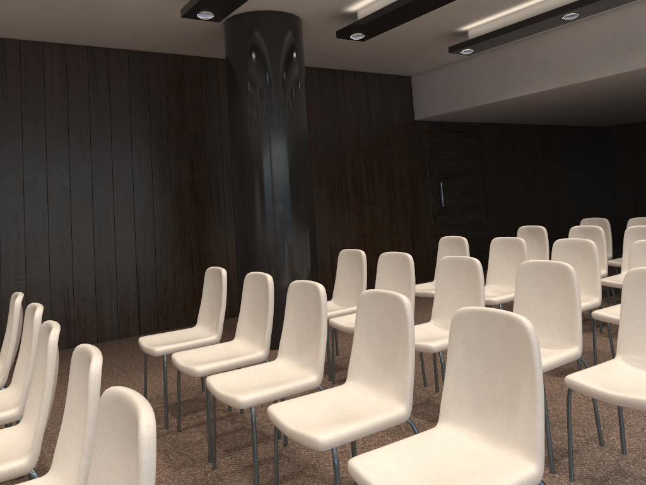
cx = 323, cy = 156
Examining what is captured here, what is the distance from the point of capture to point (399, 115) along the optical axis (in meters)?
8.41

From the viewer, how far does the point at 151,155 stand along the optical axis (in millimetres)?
6252

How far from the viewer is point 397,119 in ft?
27.5

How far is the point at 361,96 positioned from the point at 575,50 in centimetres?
291

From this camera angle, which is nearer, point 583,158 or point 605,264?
point 605,264

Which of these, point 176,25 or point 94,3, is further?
point 176,25

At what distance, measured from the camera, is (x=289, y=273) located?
5.10 meters

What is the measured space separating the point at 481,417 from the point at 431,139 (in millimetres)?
7060

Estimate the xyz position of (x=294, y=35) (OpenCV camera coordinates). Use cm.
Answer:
(-28, -119, 542)

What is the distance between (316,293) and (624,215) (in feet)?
34.6

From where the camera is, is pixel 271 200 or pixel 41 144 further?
pixel 41 144

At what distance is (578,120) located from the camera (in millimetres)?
10062

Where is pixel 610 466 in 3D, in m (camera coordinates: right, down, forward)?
(1.33, 1.43, 2.56)

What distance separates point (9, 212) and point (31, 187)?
0.31 meters

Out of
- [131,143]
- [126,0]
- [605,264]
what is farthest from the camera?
[131,143]

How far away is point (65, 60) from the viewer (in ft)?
19.2

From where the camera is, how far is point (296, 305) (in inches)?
117

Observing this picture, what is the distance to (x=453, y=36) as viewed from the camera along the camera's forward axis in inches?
259

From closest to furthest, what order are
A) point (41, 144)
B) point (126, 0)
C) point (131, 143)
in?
point (126, 0), point (41, 144), point (131, 143)

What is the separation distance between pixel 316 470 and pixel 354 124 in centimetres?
559

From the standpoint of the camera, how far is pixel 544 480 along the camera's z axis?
248 centimetres

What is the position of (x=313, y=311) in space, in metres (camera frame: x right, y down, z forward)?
(-0.05, 0.80, 2.87)

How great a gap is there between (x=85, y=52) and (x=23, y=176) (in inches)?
57.6
